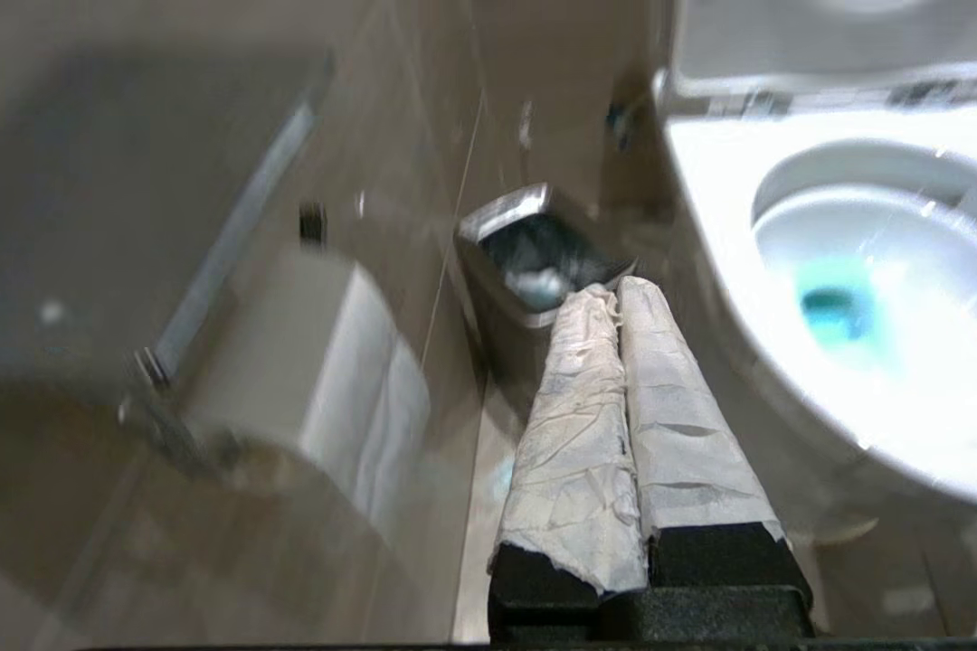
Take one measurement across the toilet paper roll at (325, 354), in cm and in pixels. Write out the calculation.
Actual size ≈ 11.4 cm
Opposite edges: (279, 490), (356, 264)
Size in pixels = √((356 - 279)² + (490 - 264)²) = 239 px
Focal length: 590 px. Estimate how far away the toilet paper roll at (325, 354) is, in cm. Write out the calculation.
Distance from the camera = focal length · actual size / size in pixels = 590 · 11.4 / 239 = 28.1 cm
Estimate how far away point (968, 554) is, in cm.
75.5
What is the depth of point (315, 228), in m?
0.302
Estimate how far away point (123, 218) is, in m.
0.186
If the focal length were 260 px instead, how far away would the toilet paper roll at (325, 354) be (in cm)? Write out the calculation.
Distance from the camera = focal length · actual size / size in pixels = 260 · 11.4 / 239 = 12.4 cm
